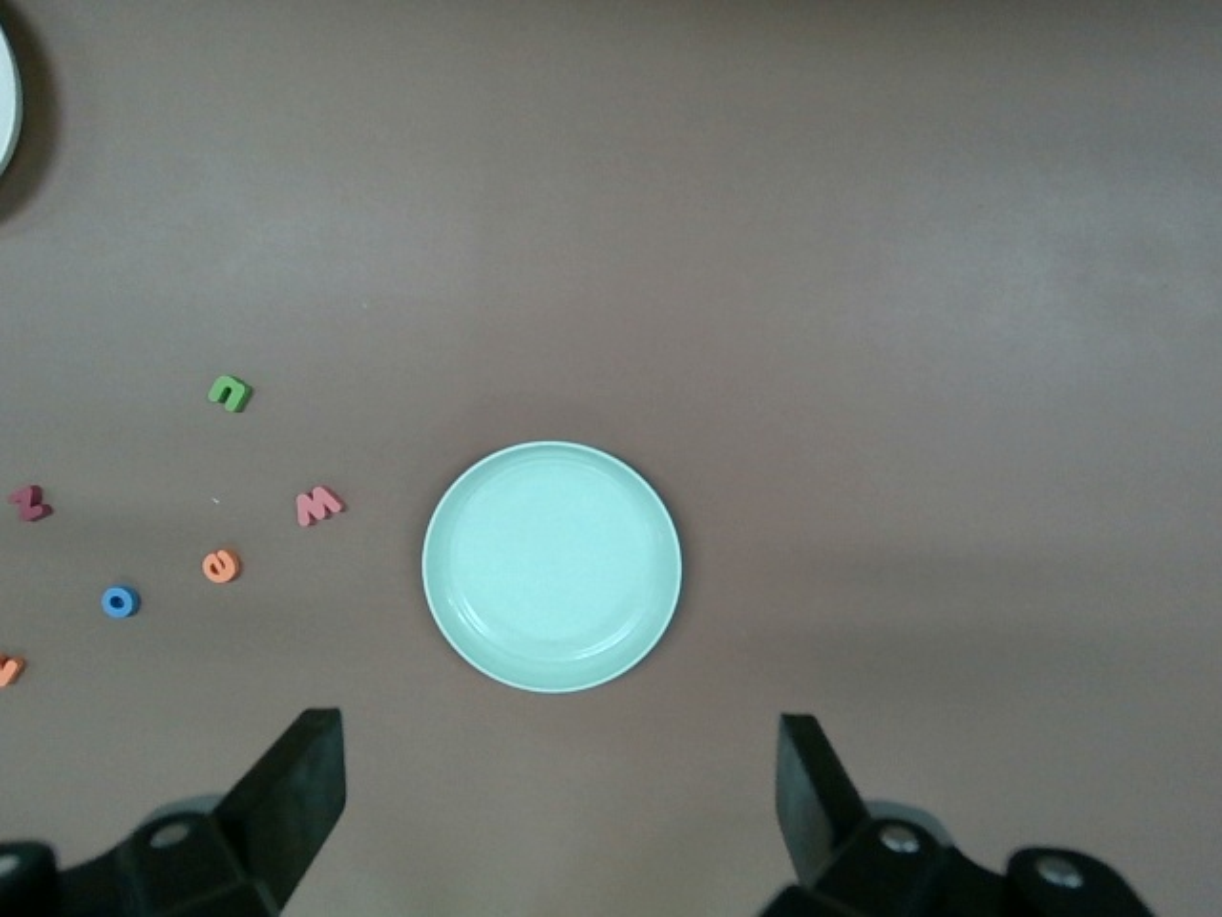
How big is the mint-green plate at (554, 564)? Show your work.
Physical size ≈ 19.7 cm
Opposite edges: (424, 566), (680, 566)
Size in pixels = 680 − 424 = 256 px
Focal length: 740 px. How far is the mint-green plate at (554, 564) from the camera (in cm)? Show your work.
Depth = focal length × physical size ÷ size in pixels = 740 × 19.7 ÷ 256 = 56.9 cm
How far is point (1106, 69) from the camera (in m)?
0.538
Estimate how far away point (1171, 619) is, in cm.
59.0
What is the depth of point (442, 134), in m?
0.546
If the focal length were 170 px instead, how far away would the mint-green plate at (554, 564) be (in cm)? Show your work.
Depth = focal length × physical size ÷ size in pixels = 170 × 19.7 ÷ 256 = 13.1 cm
